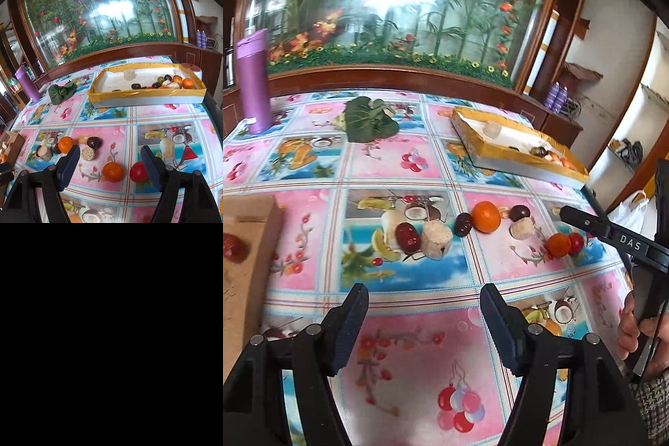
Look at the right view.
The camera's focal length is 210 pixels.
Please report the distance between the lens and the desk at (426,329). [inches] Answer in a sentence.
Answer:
The desk at (426,329) is at a depth of 6.2 in.
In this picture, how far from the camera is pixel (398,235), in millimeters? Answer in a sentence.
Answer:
Looking through the camera, pixel (398,235) is about 194 mm away.
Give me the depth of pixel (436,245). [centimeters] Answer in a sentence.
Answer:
The distance from the camera to pixel (436,245) is 19.1 cm.
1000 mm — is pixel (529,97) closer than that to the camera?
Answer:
no
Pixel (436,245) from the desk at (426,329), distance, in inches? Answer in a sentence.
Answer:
Going straight from pixel (436,245) to the desk at (426,329) covers 3.0 in.
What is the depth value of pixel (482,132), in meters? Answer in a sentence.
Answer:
The range from the camera to pixel (482,132) is 0.432 m.
